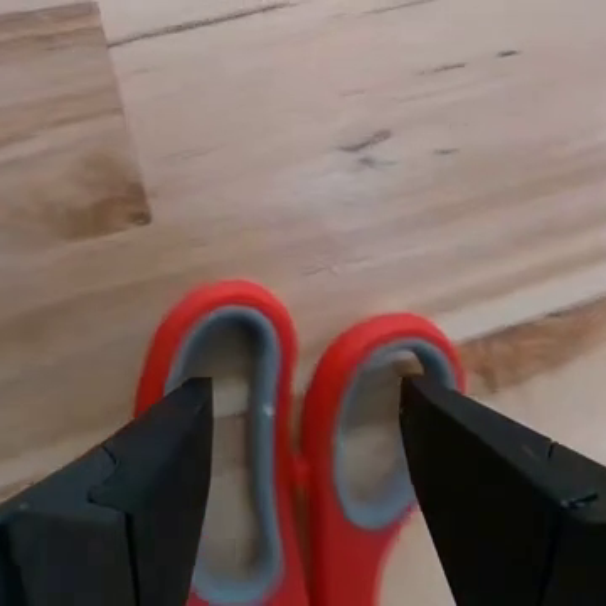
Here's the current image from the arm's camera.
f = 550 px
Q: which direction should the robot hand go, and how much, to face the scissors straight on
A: 1.0 centimetres right, 3.1 centimetres down.
